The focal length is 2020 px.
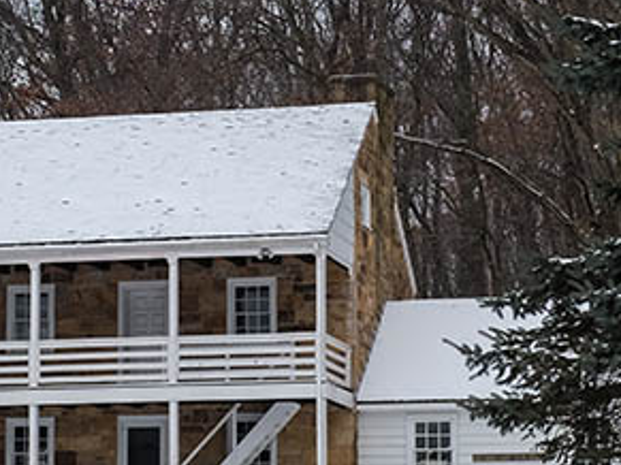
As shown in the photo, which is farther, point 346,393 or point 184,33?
point 184,33

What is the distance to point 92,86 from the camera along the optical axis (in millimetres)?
41487

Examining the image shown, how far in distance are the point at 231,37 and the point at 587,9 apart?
1267 cm

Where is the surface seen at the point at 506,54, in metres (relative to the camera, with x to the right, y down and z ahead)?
(3.36, -3.05, 34.85)

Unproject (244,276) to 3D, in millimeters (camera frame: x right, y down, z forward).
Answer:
(-918, 607, 28057)

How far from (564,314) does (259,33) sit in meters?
28.3

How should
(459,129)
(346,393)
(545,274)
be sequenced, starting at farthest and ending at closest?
(459,129) > (346,393) > (545,274)

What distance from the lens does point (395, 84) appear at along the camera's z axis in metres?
39.5

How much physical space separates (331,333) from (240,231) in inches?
95.0

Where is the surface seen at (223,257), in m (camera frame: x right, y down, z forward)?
(-1.16, 0.32, 26.71)

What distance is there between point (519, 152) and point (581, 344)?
25.0 meters

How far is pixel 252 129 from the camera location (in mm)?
30037

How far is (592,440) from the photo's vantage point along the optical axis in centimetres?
1195

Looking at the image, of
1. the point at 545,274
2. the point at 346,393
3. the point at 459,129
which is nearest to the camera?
the point at 545,274

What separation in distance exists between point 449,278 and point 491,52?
5323mm

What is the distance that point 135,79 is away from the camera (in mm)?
40545

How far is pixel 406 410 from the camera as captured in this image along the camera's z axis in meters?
27.4

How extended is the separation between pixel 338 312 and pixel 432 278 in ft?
45.6

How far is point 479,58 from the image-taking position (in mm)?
38607

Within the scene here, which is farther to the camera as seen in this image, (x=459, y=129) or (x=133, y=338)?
(x=459, y=129)

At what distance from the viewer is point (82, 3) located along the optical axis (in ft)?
141

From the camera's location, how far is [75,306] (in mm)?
28546
